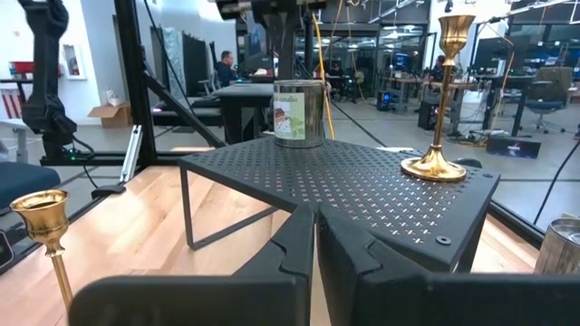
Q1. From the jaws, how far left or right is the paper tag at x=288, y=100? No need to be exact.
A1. Left 1cm.

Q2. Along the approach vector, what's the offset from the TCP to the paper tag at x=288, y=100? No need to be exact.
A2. 31cm.

